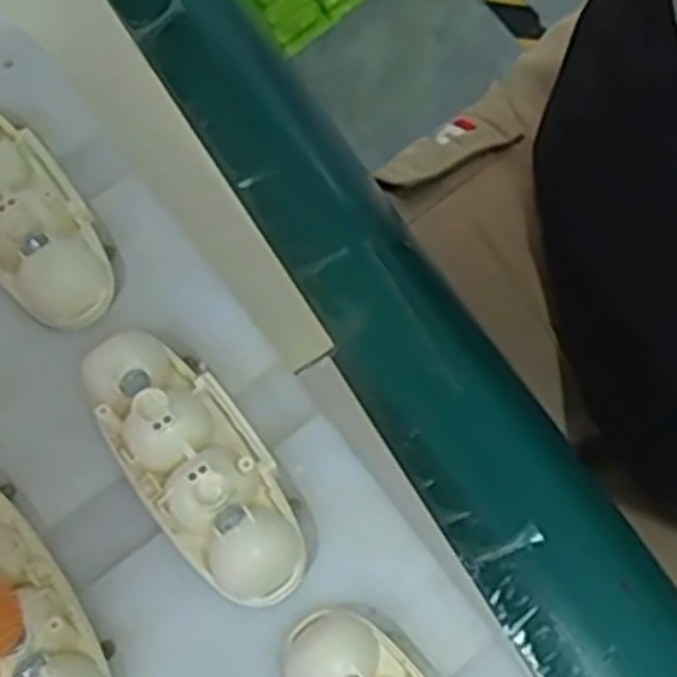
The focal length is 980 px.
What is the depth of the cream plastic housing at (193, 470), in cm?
19.8
